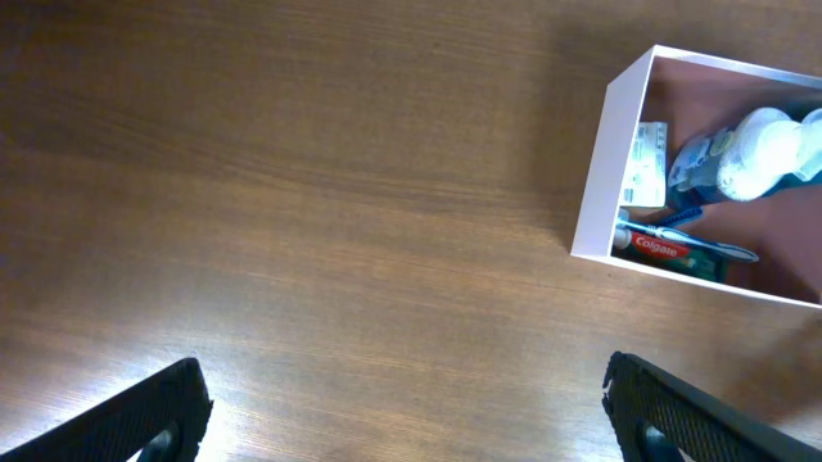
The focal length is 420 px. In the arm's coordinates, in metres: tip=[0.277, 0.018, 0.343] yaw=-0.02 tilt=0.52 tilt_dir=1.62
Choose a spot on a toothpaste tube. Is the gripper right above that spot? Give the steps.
Toothpaste tube: pixel (651, 250)
Going straight down, the gripper lands at: (425, 283)
Error right in the image: about 0.237 m
Error up in the image: about 0.038 m
Image right, in the arm's axes = (cos(yaw), sin(yaw)) = (cos(-0.02), sin(-0.02)) = (1.000, -0.020)
Image up, in the arm's axes = (-sin(yaw), cos(yaw)) = (0.020, 1.000)
Move = error right * image right + error up * image up = 0.237 * (1.000, -0.020) + 0.038 * (0.020, 1.000) = (0.238, 0.033) m
New position = tip + move = (0.277, 0.018) + (0.238, 0.033) = (0.515, 0.051) m
Length of the move = sqrt(0.238^2 + 0.033^2) = 0.240 m
Lined up (within 0.02 m)? 0.240 >= 0.02, so no
